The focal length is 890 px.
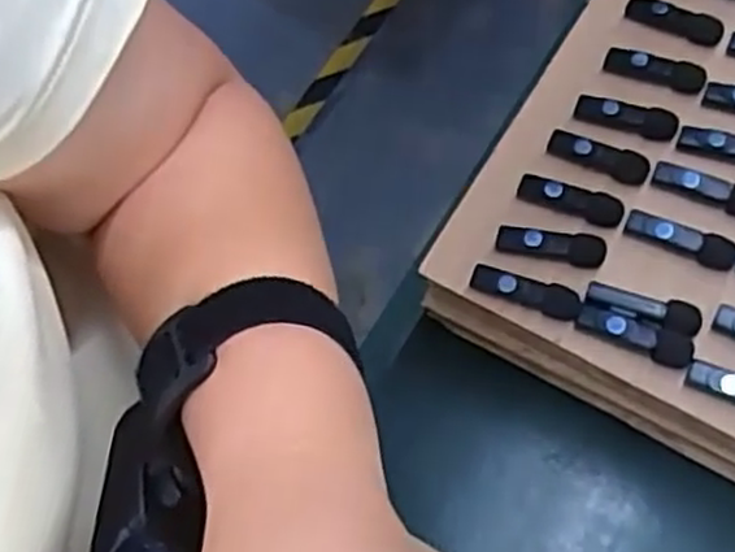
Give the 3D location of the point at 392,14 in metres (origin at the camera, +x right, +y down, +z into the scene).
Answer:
(0.048, -0.489, 1.637)

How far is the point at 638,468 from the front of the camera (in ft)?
2.038

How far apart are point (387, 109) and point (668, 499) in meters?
1.137

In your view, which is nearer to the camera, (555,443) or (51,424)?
(51,424)

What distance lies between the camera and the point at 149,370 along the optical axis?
0.951 ft

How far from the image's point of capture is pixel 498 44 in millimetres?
1619

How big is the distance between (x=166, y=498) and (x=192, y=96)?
0.477 ft

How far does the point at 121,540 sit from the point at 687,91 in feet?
1.416

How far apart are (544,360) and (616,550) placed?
5.88 inches

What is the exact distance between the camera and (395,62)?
163.5 cm

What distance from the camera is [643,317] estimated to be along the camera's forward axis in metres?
0.494

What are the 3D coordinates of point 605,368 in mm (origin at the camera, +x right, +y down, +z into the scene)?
(136, 52, 505)

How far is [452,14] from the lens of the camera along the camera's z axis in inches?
64.11

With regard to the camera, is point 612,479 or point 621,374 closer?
point 621,374

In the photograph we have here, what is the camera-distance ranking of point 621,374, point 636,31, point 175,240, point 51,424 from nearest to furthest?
point 51,424 < point 175,240 < point 621,374 < point 636,31

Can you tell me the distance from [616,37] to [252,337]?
16.02 inches

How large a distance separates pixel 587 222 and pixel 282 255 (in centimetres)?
28.6

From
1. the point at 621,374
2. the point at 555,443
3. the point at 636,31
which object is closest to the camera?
the point at 621,374

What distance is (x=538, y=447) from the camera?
25.30 inches

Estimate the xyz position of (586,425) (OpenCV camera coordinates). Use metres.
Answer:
(0.155, 0.105, 0.633)

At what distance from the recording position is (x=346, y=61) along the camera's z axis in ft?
5.381

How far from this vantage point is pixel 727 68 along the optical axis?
1.821ft
